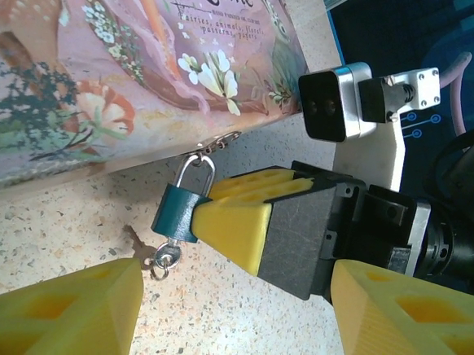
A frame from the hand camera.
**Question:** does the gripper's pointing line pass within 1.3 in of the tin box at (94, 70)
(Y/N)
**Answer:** N.

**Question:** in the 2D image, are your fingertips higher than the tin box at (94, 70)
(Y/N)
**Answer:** N.

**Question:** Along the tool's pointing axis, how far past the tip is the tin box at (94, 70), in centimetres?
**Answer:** 2.7 cm in the pointing direction.

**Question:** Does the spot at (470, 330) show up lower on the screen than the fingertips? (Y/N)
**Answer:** Y.

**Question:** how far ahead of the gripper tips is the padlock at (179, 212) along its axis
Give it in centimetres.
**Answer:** Looks like 5.6 cm.

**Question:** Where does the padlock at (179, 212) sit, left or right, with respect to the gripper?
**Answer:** Left, as far as I can tell.

